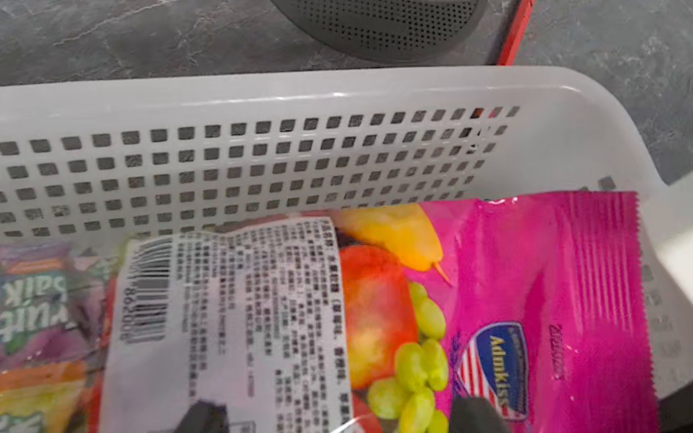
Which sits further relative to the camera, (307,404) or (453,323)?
(453,323)

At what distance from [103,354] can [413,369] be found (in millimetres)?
88

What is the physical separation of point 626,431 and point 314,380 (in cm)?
10.1

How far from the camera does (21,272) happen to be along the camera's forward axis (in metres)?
0.157

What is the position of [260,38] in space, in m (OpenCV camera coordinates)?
(-0.056, -0.111, 0.333)

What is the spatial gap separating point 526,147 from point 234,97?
16.3cm

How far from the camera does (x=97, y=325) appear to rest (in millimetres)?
151

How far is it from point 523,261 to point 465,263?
20 mm

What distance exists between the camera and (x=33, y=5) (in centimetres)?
29.4

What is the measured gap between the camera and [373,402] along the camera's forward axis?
160 mm

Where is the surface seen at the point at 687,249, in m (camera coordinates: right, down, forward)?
(0.081, 0.006, 0.130)

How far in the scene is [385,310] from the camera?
168mm

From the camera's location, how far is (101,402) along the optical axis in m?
0.144

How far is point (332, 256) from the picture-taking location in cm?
17.0

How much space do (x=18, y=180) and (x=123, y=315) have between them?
0.085 metres

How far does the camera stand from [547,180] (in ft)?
0.960

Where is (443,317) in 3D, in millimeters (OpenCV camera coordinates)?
(31, 29, 175)

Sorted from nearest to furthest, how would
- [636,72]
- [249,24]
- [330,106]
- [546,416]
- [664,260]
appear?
[664,260] → [546,416] → [330,106] → [249,24] → [636,72]

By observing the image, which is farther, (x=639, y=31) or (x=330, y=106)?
(x=639, y=31)

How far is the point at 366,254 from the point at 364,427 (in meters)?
0.046

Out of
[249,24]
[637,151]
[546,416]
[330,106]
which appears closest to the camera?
[546,416]

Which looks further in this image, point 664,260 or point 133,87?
point 133,87

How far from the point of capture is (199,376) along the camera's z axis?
148 mm
